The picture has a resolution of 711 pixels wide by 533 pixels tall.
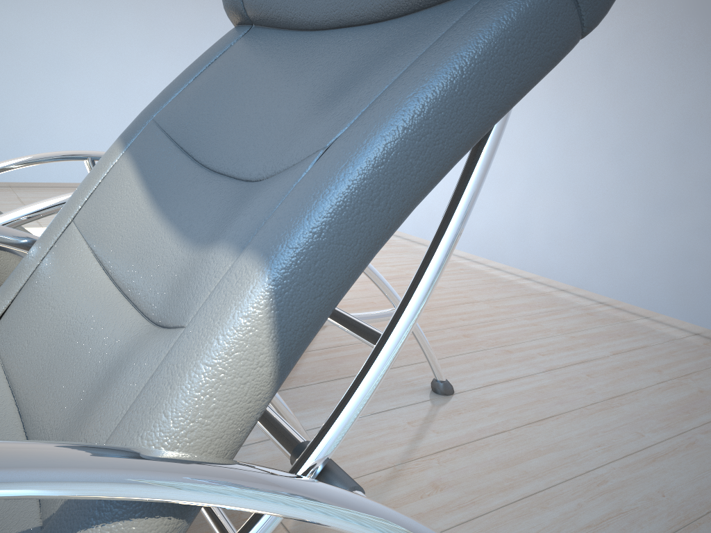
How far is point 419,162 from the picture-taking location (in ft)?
1.68

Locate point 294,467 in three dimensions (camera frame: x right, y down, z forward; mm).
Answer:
(-55, 181, 556)

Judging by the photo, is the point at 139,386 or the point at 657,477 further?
the point at 657,477

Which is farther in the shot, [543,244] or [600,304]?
[543,244]

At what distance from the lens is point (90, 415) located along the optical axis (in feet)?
1.88

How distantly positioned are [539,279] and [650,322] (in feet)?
2.37

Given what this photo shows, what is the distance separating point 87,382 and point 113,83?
5696 millimetres

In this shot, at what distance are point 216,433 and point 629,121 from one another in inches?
121

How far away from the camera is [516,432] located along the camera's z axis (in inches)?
69.7

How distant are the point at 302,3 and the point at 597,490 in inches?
51.4

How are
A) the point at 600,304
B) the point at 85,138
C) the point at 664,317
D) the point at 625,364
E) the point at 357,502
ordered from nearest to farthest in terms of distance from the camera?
the point at 357,502
the point at 625,364
the point at 664,317
the point at 600,304
the point at 85,138

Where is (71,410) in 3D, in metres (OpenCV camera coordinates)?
(-0.30, 0.15, 0.65)

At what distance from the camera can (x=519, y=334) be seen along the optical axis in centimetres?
263

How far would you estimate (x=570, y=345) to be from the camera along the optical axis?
2.55 metres

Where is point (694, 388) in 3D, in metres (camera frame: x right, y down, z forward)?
(1.21, 0.44, 2.20)

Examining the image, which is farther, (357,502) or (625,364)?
(625,364)

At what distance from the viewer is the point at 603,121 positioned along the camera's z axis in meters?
3.16

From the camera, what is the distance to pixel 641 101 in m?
2.98

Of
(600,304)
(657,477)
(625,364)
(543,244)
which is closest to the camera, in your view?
(657,477)

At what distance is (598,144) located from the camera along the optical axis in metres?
3.19

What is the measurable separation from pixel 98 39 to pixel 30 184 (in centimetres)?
145

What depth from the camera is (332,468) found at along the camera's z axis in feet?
1.90

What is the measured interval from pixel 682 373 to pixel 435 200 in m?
2.21
